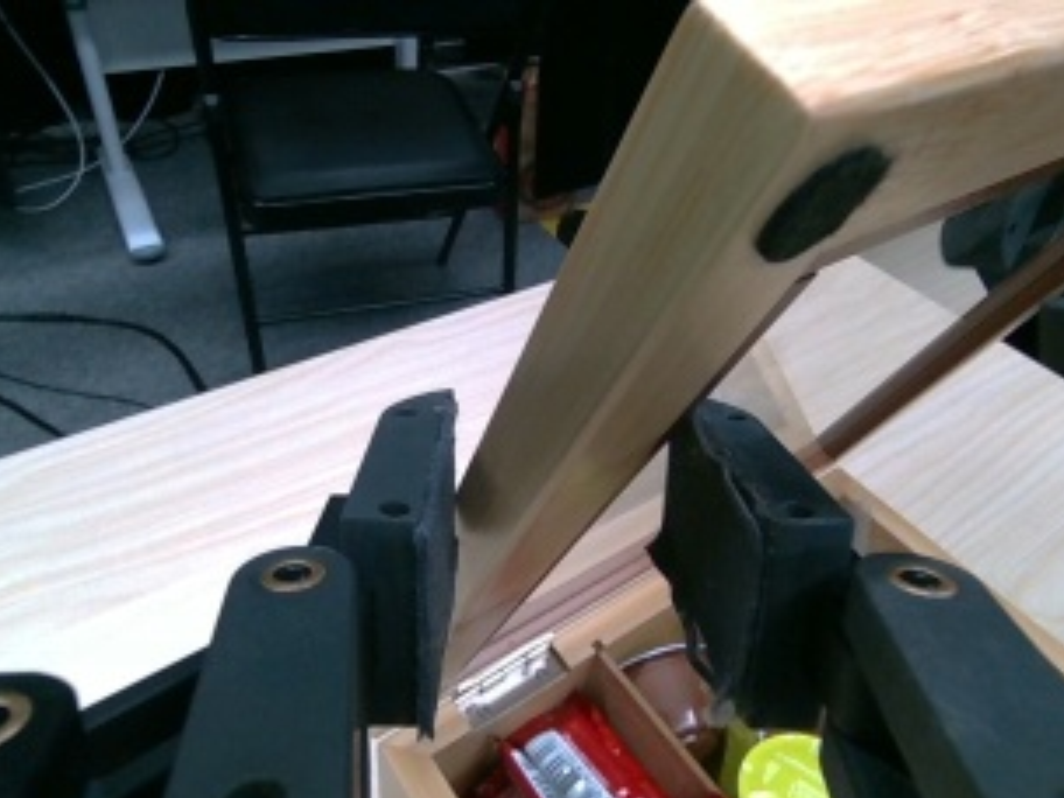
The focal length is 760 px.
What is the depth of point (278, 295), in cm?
155.5
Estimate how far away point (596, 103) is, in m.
1.78
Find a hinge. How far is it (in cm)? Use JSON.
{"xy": [530, 670], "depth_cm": 25.3}
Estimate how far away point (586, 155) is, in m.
1.86
